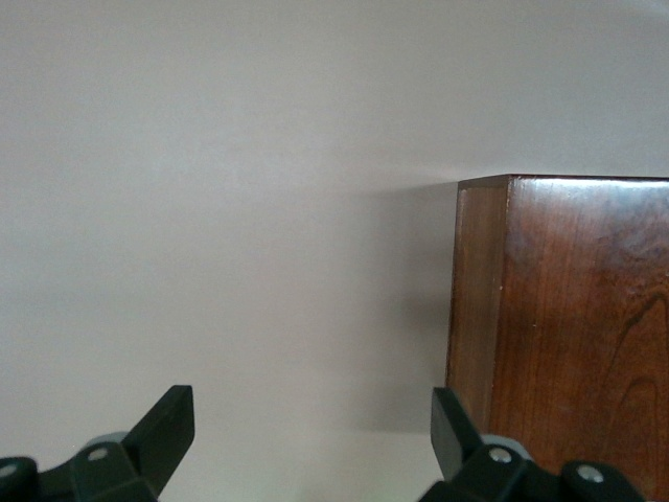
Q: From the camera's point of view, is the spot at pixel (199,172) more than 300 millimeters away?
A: yes
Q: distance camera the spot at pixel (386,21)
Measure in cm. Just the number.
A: 57.9
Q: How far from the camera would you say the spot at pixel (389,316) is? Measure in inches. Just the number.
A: 25.2
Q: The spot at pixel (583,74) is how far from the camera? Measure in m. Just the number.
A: 0.575
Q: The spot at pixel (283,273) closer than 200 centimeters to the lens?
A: yes
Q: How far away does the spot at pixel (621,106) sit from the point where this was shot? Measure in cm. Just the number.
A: 57.8
